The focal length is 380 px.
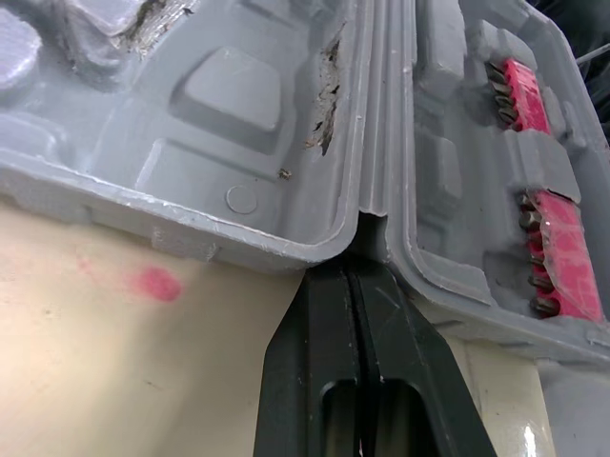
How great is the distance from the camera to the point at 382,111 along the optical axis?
10.2 cm

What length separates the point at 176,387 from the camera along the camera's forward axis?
0.259 ft

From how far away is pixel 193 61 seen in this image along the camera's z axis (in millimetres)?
108

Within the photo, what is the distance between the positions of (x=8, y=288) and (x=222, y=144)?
0.06 m

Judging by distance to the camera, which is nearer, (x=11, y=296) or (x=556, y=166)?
(x=11, y=296)

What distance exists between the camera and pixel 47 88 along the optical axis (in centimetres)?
8.4

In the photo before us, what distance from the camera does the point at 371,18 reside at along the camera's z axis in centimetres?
11.6

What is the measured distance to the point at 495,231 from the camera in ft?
0.42

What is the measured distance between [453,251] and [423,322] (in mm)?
62

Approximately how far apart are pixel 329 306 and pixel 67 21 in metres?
0.09

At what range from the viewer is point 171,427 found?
0.249ft

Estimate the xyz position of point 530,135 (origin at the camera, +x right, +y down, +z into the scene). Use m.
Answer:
(0.088, -0.038, 0.147)

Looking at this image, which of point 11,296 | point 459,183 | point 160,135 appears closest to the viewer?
point 11,296

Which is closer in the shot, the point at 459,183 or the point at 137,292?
the point at 137,292

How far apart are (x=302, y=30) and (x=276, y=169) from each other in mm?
69

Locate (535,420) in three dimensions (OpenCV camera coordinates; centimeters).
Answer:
(6.8, 5.8, 11.2)

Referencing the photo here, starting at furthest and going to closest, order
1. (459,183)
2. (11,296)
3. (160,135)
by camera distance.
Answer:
(459,183) → (160,135) → (11,296)

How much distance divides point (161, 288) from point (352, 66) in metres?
0.08

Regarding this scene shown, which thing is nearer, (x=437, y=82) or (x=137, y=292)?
(x=137, y=292)

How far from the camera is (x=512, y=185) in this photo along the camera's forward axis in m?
0.14

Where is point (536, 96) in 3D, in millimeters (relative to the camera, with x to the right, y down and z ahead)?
(103, -61, 168)

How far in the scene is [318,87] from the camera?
0.382 feet

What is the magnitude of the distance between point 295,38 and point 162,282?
10.1 centimetres
